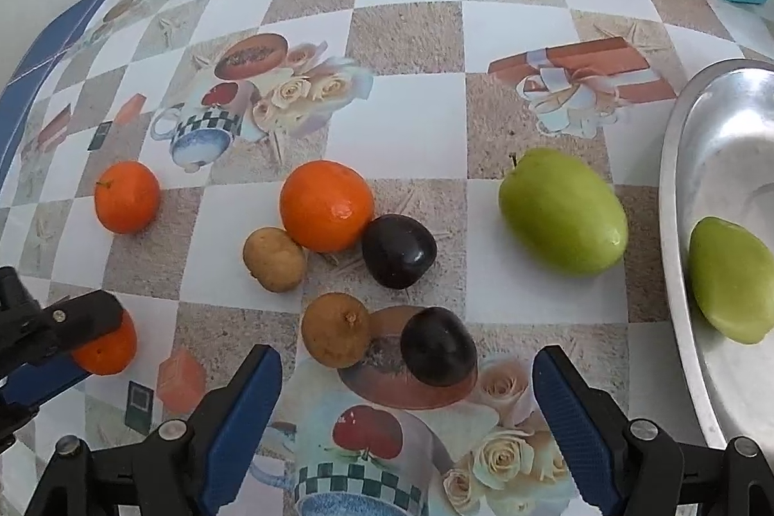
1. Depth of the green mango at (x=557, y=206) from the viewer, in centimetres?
About 11.9 cm.
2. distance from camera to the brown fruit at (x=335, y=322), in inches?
About 5.1 in.
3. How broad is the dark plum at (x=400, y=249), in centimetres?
About 2.6 cm.
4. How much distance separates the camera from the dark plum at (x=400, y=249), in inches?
About 5.4 in.
